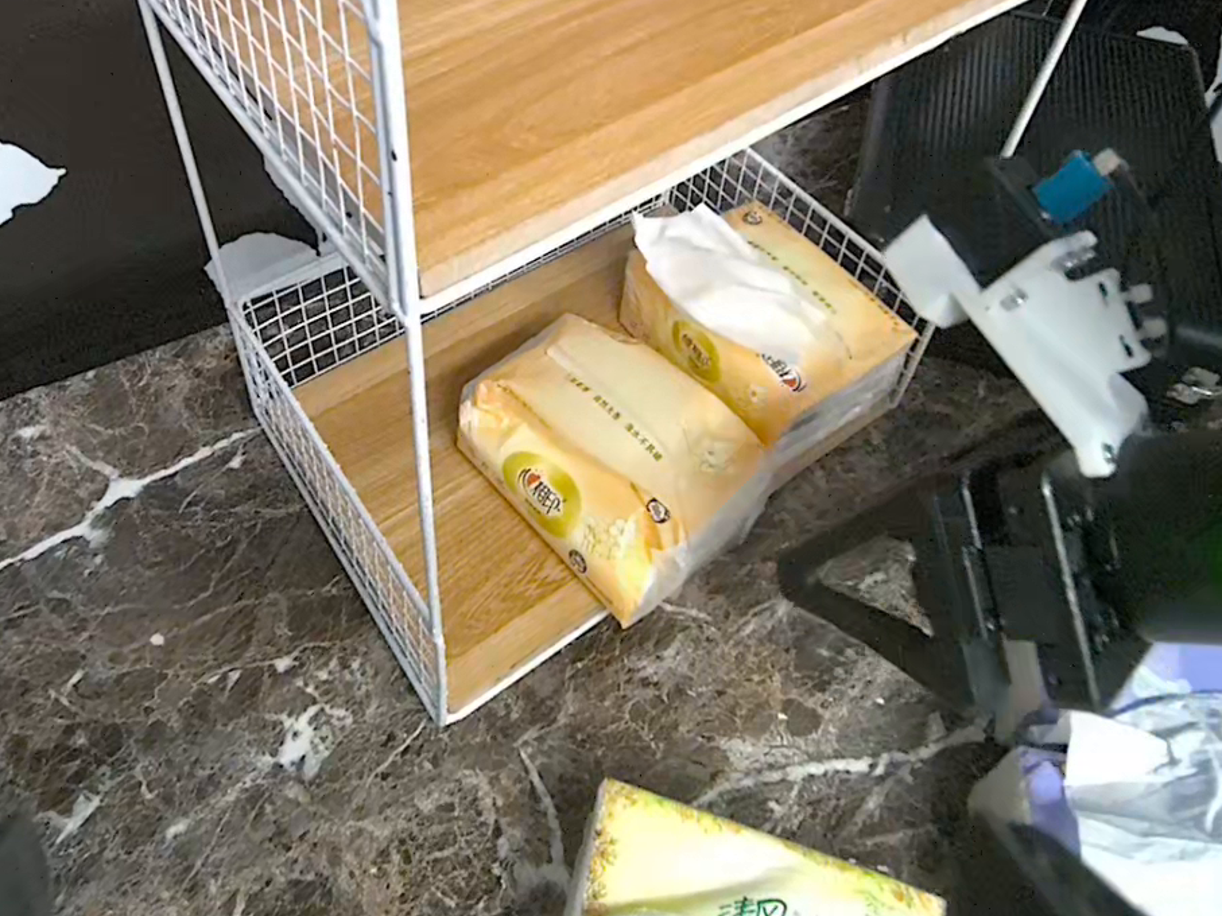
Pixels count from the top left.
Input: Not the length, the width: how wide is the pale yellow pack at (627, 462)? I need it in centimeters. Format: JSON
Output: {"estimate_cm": 12.6}
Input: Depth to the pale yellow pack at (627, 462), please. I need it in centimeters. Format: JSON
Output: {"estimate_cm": 39.6}
